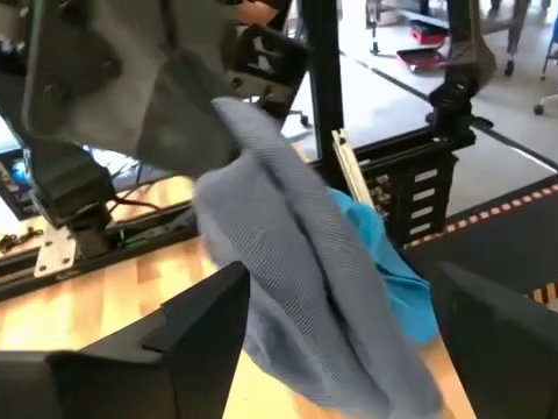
Q1. please estimate depth for the spot at pixel x=479, y=103
(A) 4.059 m
(B) 0.869 m
(C) 2.428 m
(D) 1.453 m
A1. (C) 2.428 m

Q2. depth from camera for the spot at pixel x=422, y=91
(A) 1.518 m
(B) 2.651 m
A2. (B) 2.651 m

Q3. i need the depth for the spot at pixel x=83, y=73
(A) 0.043 m
(B) 0.129 m
(C) 0.074 m
A3. (B) 0.129 m

Q4. Estimate the camera's range to the spot at pixel x=489, y=106.
(A) 2.380 m
(B) 1.396 m
A4. (A) 2.380 m

Q5. depth of the hanging garment at x=303, y=290
(A) 0.110 m
(B) 0.194 m
(C) 0.062 m
A5. (A) 0.110 m

Q6. what is distance of the spot at pixel x=216, y=396 to the camera
(A) 0.045 m
(B) 0.080 m
A6. (B) 0.080 m

Q7. Farther one, the spot at pixel x=524, y=140 or the spot at pixel x=212, y=355?
(A) the spot at pixel x=212, y=355
(B) the spot at pixel x=524, y=140
A7. (B) the spot at pixel x=524, y=140

Q8. what's the real distance the spot at pixel x=489, y=106 to the hanging garment at x=303, y=290
(A) 1.494 m
(B) 2.751 m
A8. (B) 2.751 m

